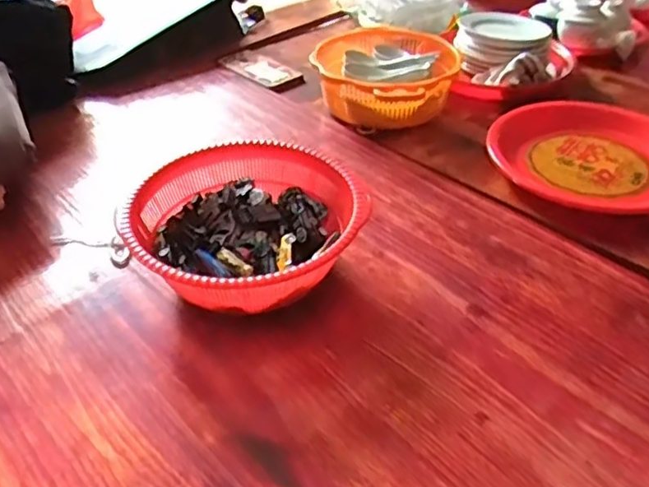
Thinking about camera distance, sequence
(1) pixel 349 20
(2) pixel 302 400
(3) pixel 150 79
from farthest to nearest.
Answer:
1. (1) pixel 349 20
2. (3) pixel 150 79
3. (2) pixel 302 400

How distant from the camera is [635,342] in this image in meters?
0.600

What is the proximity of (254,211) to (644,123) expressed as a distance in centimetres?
55.9

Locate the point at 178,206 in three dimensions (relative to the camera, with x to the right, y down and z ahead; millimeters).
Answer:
(-160, -41, 678)

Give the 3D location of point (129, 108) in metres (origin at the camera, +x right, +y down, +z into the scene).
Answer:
(-0.308, -0.213, 0.976)

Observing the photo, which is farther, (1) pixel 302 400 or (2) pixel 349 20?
(2) pixel 349 20

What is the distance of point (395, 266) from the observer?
682 mm

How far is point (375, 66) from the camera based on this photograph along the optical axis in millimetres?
967

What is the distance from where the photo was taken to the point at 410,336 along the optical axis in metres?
0.605

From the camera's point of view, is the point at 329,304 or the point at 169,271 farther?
the point at 329,304

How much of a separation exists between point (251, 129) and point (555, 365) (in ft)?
1.809

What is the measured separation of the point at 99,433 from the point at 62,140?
1.721 ft

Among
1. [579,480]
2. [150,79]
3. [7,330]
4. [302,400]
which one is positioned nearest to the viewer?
[579,480]

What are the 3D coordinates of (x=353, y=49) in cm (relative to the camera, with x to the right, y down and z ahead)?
(4.6, -30.9, 100.1)

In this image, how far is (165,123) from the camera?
95.1 centimetres

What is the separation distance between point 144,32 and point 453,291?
2.368ft

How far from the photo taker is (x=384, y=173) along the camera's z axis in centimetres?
82.2

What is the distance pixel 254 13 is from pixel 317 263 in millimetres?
824

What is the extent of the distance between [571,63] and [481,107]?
198 mm

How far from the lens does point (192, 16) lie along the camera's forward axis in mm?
1122

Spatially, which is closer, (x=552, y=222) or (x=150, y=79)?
(x=552, y=222)

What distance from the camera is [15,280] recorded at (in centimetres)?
66.8

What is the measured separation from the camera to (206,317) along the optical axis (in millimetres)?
625
